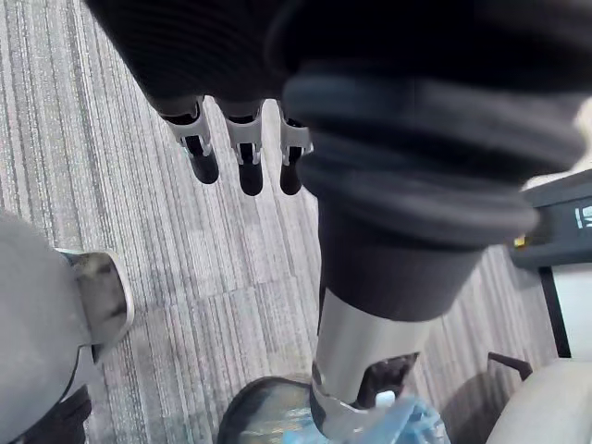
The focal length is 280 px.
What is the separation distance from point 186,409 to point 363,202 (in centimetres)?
45.7

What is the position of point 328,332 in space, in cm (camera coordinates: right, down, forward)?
(0.8, 3.2, 8.8)

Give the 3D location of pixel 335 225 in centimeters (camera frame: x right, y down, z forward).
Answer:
(0.8, -0.2, 6.9)

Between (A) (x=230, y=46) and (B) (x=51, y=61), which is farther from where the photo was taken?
(B) (x=51, y=61)

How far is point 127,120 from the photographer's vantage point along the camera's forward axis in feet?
1.380

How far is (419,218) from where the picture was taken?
0.057 m

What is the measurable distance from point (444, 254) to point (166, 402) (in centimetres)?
45.1

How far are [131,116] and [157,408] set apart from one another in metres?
0.422

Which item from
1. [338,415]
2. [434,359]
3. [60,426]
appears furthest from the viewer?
[434,359]

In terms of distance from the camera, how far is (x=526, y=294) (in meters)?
1.161

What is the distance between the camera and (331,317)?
0.084m

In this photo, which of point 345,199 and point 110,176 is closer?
point 345,199

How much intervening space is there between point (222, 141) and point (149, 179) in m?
0.145

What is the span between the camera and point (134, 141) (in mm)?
421

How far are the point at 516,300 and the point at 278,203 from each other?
3.555ft

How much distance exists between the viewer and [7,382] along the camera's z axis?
0.160 metres

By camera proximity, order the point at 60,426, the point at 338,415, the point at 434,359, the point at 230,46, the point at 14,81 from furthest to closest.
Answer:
the point at 434,359
the point at 14,81
the point at 60,426
the point at 338,415
the point at 230,46

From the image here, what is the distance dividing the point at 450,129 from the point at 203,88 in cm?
5.9

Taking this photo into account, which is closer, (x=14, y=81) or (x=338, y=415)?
(x=338, y=415)

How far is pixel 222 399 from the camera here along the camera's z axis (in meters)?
0.422

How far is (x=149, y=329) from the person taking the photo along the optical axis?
0.387 metres

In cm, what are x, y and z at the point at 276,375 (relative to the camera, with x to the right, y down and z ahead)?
(-4.5, 24.4, 47.5)

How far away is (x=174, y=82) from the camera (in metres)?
0.071
